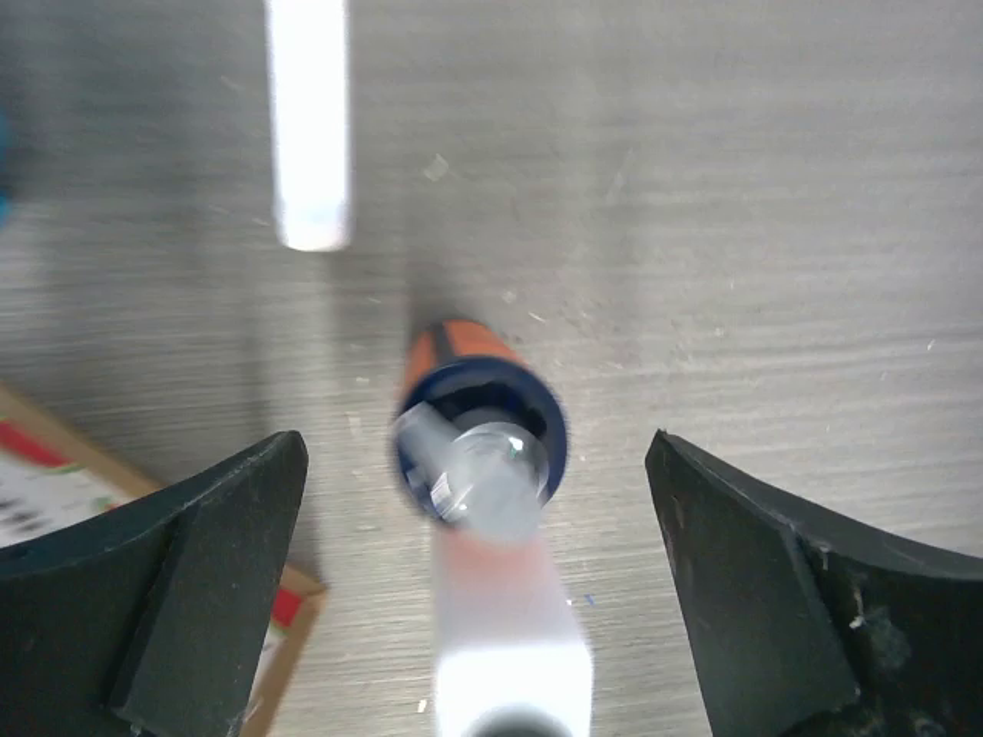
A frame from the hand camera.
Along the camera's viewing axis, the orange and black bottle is 17 cm out.
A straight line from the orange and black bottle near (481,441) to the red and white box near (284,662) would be 18 cm long.
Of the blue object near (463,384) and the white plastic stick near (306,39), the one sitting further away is the white plastic stick.
